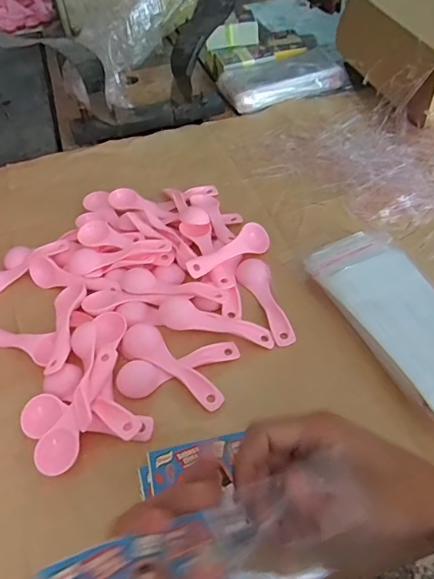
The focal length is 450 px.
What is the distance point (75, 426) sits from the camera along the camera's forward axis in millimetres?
366

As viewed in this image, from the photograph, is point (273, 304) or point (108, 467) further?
point (273, 304)

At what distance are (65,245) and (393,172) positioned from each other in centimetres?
39.8

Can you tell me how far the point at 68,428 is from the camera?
0.366 meters

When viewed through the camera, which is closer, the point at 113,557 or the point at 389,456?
the point at 113,557

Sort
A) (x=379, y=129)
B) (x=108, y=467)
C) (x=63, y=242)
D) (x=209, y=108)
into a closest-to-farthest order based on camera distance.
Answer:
(x=108, y=467), (x=63, y=242), (x=379, y=129), (x=209, y=108)

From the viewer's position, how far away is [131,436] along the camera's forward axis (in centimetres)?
36.4

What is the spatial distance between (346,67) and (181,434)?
67.3cm

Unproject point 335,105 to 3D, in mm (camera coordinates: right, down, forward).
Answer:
(188, -294, 712)

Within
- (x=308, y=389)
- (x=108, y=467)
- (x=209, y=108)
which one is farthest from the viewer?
(x=209, y=108)

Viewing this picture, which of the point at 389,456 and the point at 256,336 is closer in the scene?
the point at 389,456

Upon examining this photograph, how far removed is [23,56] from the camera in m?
0.941

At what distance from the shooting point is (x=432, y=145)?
0.609 metres

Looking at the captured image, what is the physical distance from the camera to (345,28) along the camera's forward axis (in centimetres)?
74.6

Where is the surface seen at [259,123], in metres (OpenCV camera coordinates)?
(0.067, -0.259, 0.698)

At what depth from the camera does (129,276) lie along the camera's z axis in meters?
0.471

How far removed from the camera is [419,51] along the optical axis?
0.610m

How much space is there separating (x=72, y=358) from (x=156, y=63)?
0.685 meters

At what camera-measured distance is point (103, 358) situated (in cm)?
40.6

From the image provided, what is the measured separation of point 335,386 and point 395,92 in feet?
1.492

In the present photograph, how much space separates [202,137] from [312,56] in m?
0.341

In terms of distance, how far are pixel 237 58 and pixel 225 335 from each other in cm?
56.7

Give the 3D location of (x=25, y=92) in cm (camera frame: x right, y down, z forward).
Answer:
(-35.1, -36.1, 81.9)
